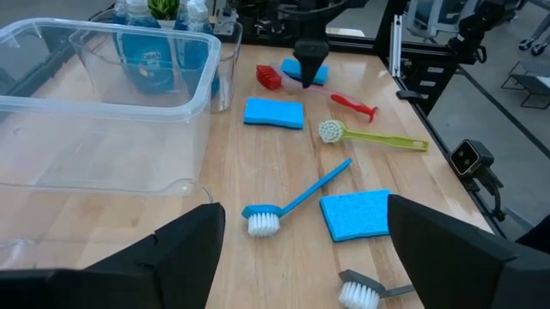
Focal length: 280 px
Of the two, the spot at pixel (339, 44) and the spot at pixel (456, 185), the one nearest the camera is the spot at pixel (456, 185).
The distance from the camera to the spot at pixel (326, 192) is 0.39 m.
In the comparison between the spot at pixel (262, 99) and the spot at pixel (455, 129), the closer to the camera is the spot at pixel (262, 99).
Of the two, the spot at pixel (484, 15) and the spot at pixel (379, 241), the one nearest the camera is the spot at pixel (379, 241).
